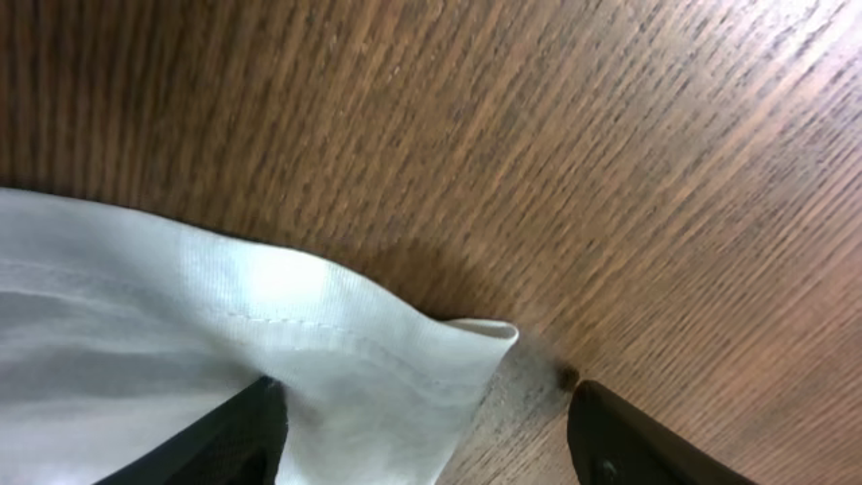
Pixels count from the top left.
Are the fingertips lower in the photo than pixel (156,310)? Yes.
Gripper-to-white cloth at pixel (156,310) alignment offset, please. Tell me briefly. Go 5.1cm to the left and 2.5cm up.
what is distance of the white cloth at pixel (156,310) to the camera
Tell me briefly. About 8.2cm from the camera.
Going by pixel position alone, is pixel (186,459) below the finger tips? Yes.
